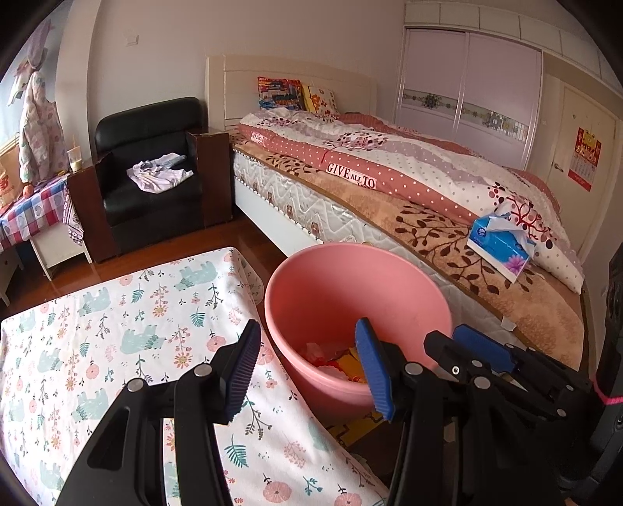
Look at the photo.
Q: How far is the surface at (277, 96) from me, looking through this camera?
A: It's 58.2 in away.
Q: When you look at this picture and think about how far things are from the camera, which would you say is nearer, the surface at (286, 342) or the surface at (164, 175)?
A: That would be the surface at (286, 342).
Q: what depth is the surface at (310, 123) at
A: The depth is 41.3 in.
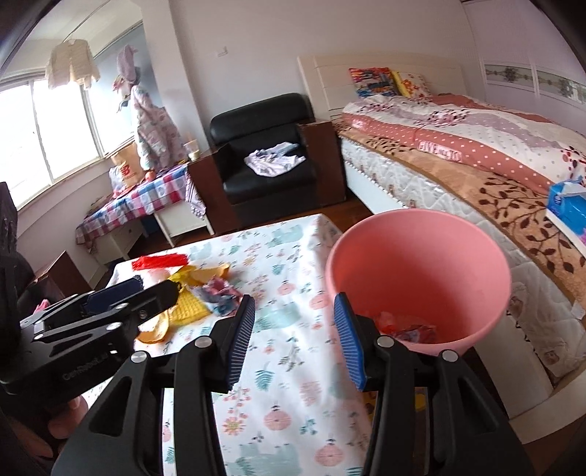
Q: How far is the surface at (244, 305) from me, looking through this camera?
A: It's 4.3 in away.
Q: When you look at this picture and think about how far things are from the camera, which would you say is nearer, the surface at (362, 141) or the surface at (310, 201)?
A: That would be the surface at (362, 141).
Q: what depth is the surface at (233, 335) at
A: The depth is 3.3 in.
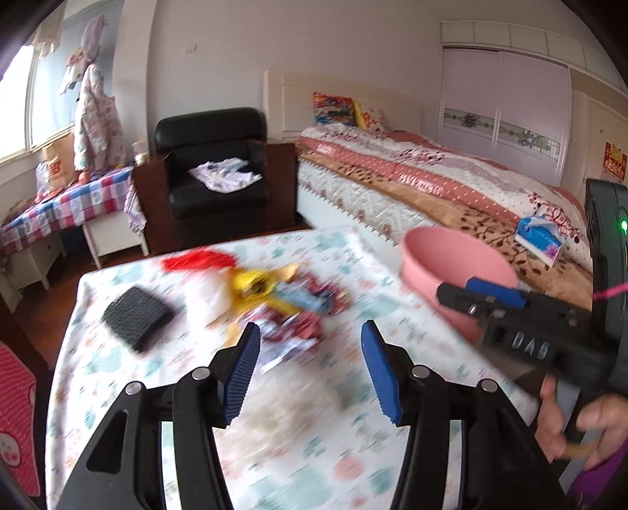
Q: How far is the surface at (453, 180) from me, looking through this camera?
A: It's 24.7 in away.
Q: When you look at this picture and think about how far things are from the camera, which would you say is nearer, the surface at (175, 183) or the surface at (236, 120)?
A: That would be the surface at (175, 183).
Q: what depth is the surface at (309, 454) at
A: The depth is 5.9 in.
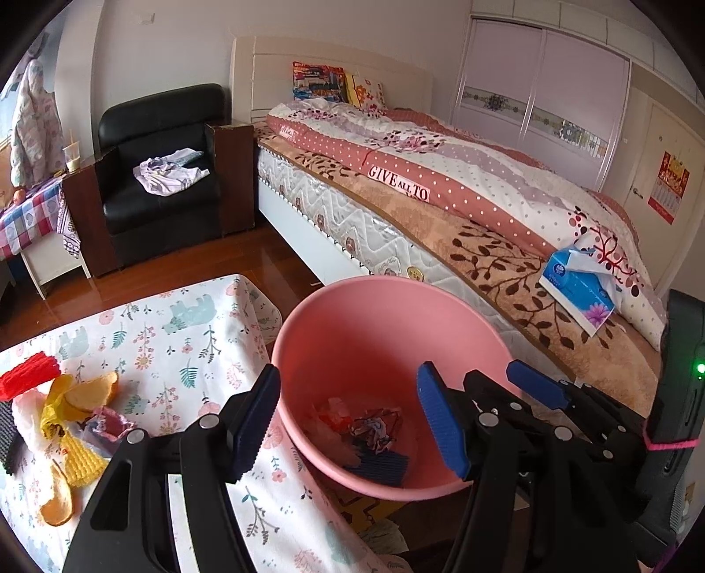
Q: How far is the surface at (506, 138) from me, looking through this camera?
A: It's 79.1 in away.
Q: When you look at this picture and think about how far things are from the camera, which would you say is nearer, the surface at (250, 337) or the surface at (406, 213)?
A: That would be the surface at (250, 337).
Q: what depth is the surface at (175, 173) at
A: The depth is 35.8 in.
